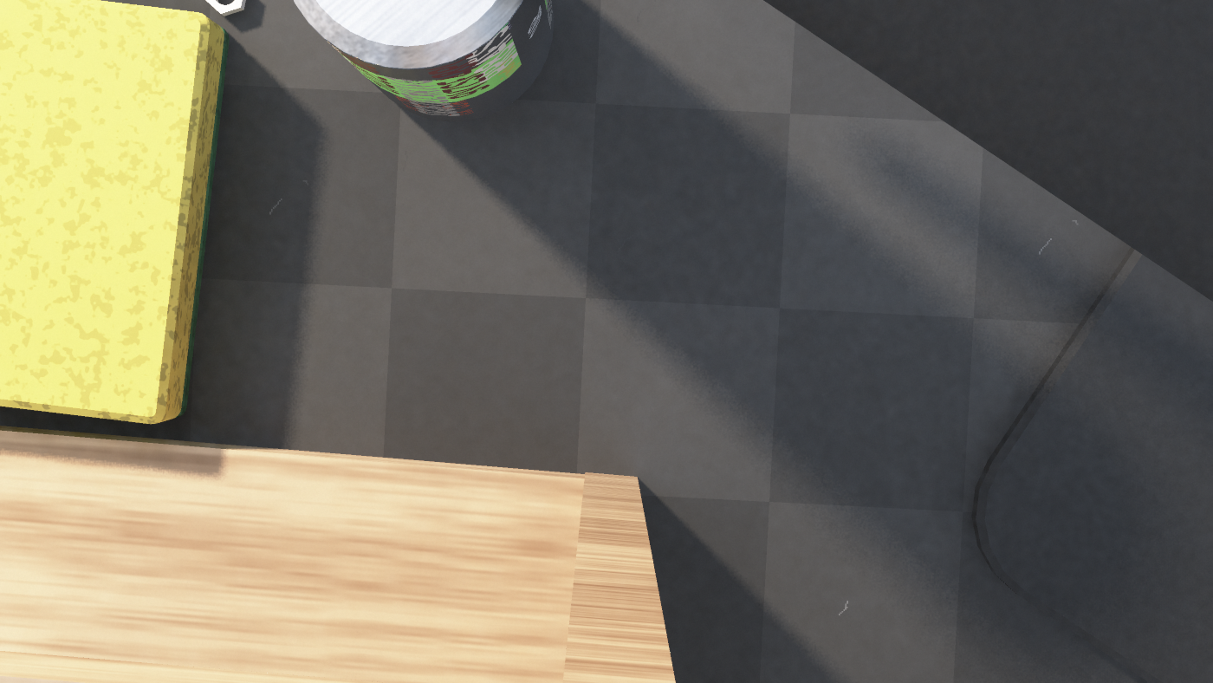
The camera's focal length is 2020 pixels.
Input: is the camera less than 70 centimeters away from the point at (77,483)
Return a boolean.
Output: true
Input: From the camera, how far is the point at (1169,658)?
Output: around 53.4 centimeters
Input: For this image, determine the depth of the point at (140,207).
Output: around 51.2 centimeters
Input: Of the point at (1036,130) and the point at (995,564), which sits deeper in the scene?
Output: the point at (995,564)
